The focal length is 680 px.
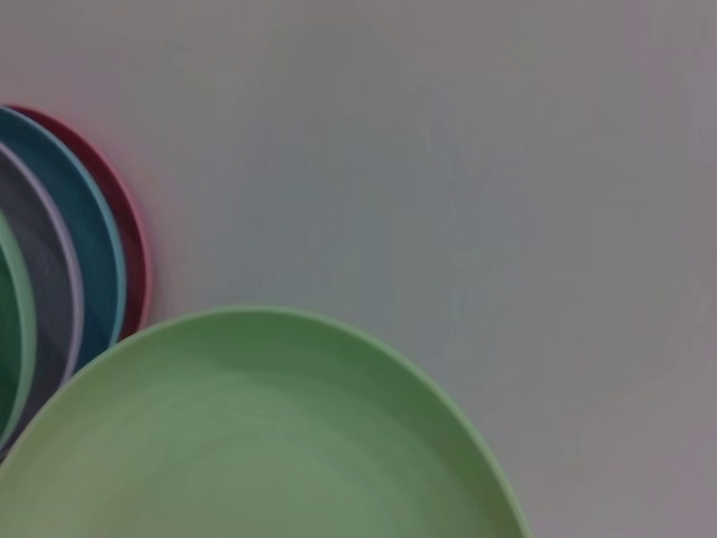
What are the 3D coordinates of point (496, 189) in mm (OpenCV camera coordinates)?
(68, -42, 352)

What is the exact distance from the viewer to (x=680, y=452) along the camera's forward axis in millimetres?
356

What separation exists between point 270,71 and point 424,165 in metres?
0.10

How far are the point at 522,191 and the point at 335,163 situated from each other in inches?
3.96

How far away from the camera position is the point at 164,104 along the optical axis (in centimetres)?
38.6

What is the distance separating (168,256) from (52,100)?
0.367 feet

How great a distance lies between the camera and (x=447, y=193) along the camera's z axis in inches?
14.10

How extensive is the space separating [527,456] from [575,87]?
19.8cm

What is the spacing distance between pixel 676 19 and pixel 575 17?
45mm

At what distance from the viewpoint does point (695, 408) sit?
35.0 cm

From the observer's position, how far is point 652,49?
12.69 inches

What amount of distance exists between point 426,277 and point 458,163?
0.06 metres

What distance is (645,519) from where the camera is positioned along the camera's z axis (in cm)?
36.9

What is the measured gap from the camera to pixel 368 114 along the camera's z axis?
36.0 cm

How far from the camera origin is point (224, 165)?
0.39m

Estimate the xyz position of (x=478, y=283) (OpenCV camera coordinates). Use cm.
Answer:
(6.0, 0.7, 36.3)

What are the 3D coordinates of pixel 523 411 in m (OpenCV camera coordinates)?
(0.086, 0.077, 0.371)

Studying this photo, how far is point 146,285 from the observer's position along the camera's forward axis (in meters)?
0.39
